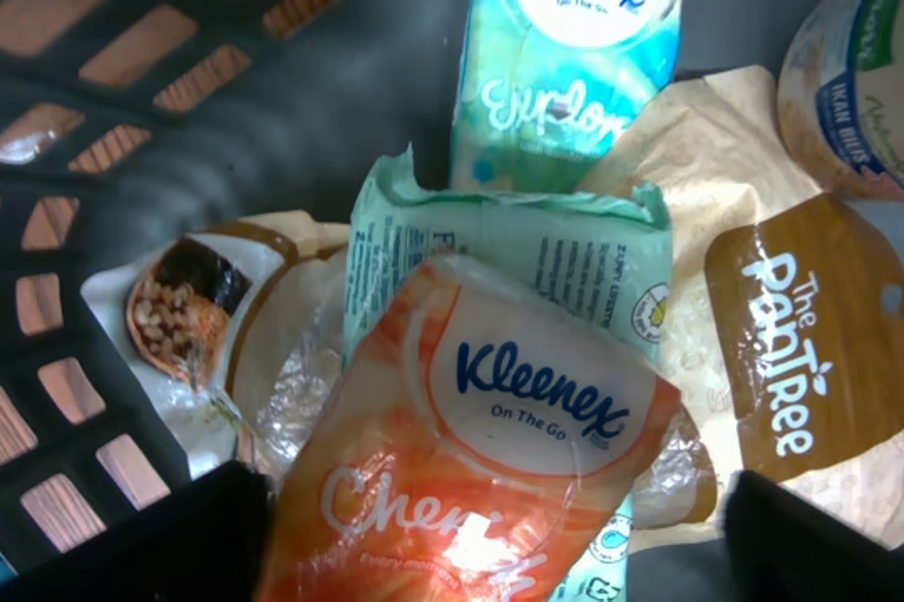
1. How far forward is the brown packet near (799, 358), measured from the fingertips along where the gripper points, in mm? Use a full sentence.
To be level with the brown packet near (799, 358), the gripper must still advance 43 mm.
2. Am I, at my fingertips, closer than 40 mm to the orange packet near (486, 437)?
Yes
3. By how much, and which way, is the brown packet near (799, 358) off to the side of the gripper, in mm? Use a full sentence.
Seen from the wrist camera, the brown packet near (799, 358) is offset from the fingertips by 77 mm to the right.
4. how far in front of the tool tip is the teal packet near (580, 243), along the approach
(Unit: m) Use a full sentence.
The approach depth from the fingertips to the teal packet near (580, 243) is about 0.031 m.
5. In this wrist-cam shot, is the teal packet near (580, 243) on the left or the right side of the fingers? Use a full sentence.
From the hand's current position, the teal packet near (580, 243) is to the right.
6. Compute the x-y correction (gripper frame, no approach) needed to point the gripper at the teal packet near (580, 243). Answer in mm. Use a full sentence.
The in-plane displacement from the gripper axis to the teal packet near (580, 243) amounts to 18 mm to the right and 35 mm up.
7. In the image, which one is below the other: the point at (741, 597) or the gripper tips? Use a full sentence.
The point at (741, 597) appears below the gripper tips in the image.
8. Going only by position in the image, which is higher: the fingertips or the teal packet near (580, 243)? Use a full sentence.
The teal packet near (580, 243) is higher in the image.
